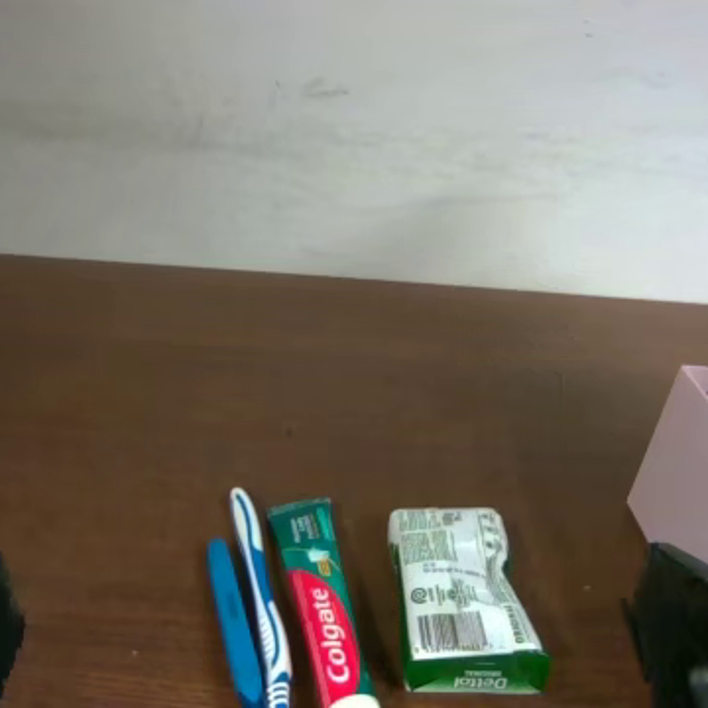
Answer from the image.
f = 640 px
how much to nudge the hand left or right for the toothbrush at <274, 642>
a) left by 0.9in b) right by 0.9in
a

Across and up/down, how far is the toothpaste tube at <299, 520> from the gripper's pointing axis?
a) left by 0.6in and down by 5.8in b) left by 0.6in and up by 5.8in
a

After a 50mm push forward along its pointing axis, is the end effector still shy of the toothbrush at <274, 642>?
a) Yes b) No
a

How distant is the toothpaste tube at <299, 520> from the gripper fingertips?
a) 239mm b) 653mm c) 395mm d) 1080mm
a

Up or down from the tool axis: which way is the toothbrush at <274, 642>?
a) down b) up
a

